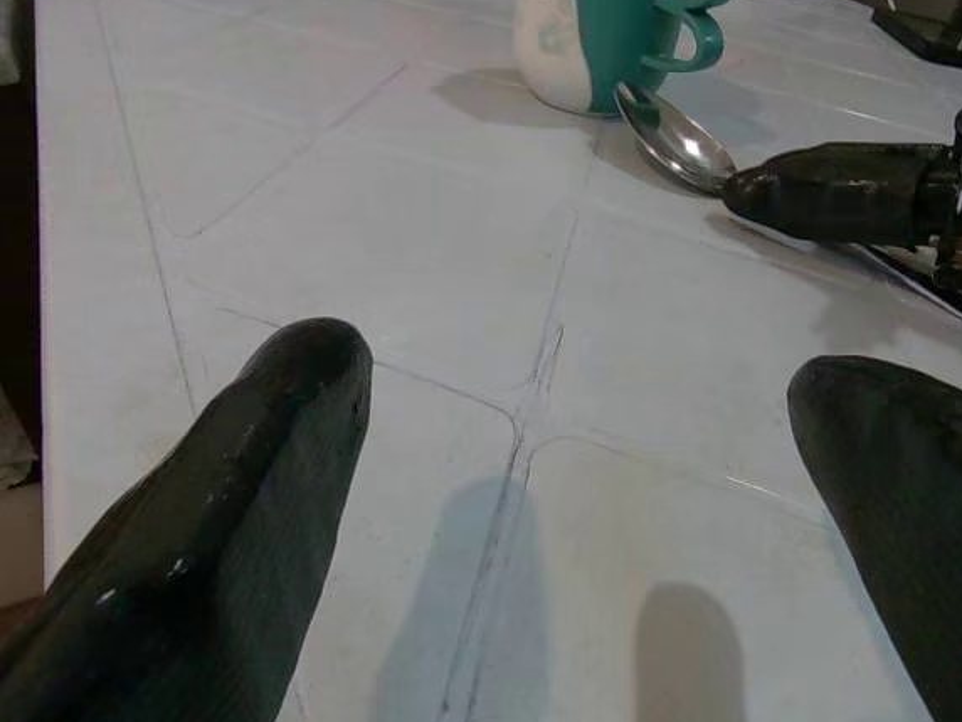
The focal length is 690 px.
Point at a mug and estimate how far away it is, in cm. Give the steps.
Position in the image: (587, 9)
Edge pixels: (515, 20), (713, 20)
Apparent span = 713 - 515 = 198 px
Physical span: about 8.7 cm
Depth = focal length * physical span / apparent span = 690 * 8.7 / 198 = 30.3 cm
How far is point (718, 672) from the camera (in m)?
0.12
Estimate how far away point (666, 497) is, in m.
0.15
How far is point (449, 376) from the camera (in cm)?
17.1
